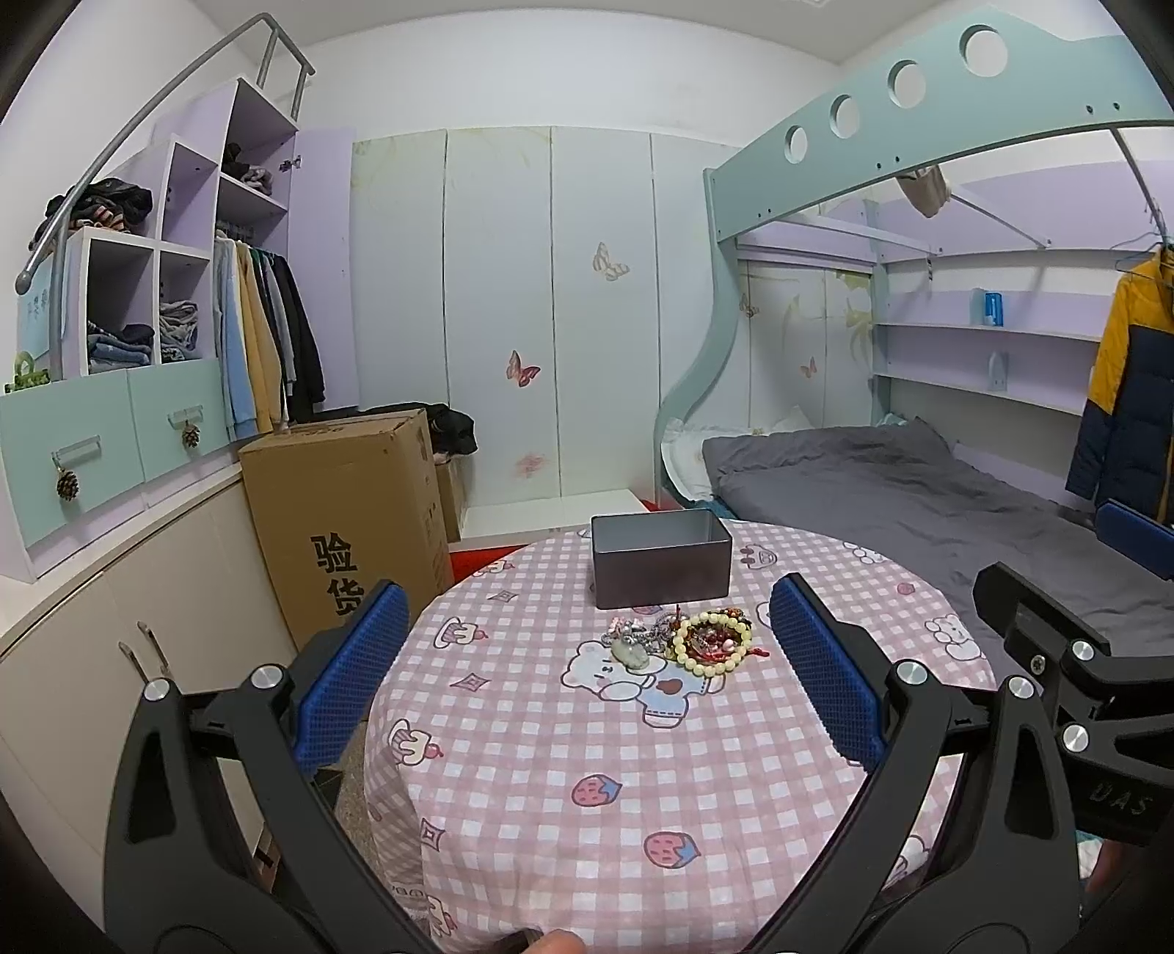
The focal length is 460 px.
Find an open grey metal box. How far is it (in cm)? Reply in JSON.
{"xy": [660, 558], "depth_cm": 43.3}
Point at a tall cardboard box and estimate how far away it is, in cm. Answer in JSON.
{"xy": [345, 514], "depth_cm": 90.1}
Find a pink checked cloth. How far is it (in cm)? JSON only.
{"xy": [587, 769], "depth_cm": 24.7}
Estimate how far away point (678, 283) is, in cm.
162.3
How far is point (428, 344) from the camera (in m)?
1.516
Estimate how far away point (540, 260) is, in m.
1.520
